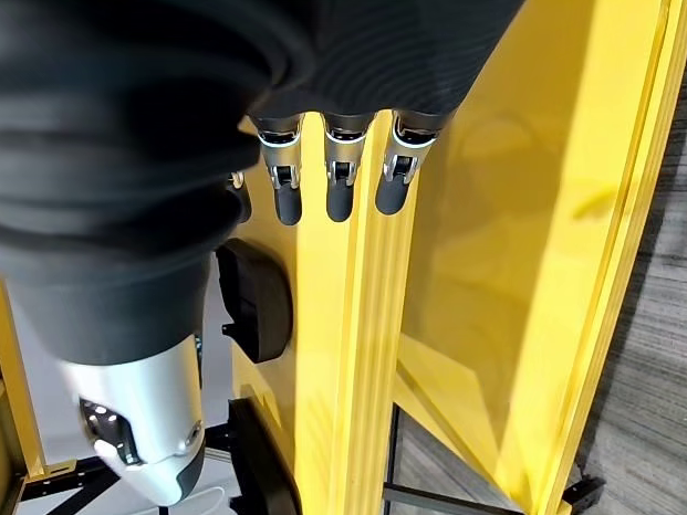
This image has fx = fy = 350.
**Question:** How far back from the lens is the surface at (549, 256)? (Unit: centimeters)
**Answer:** 46.2 centimetres

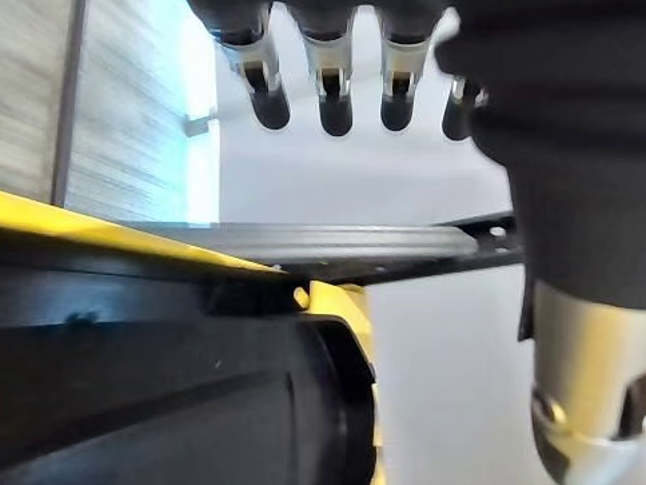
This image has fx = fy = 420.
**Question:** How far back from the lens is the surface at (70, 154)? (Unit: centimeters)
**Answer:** 64.4 centimetres

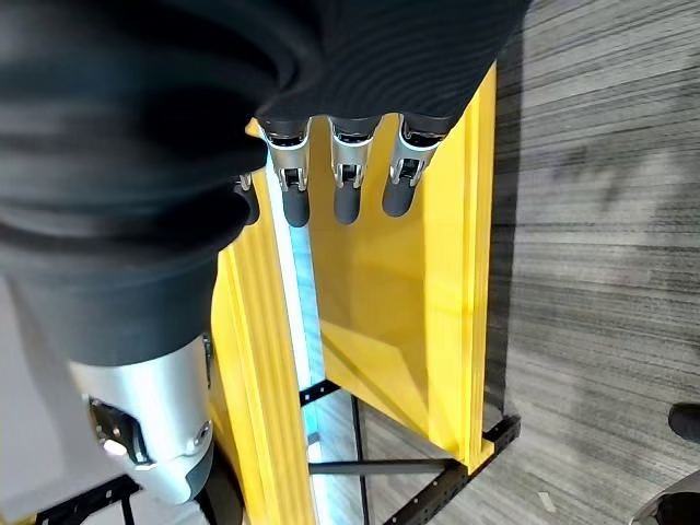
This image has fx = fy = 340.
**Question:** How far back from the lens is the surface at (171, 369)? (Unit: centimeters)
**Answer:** 6.7 centimetres

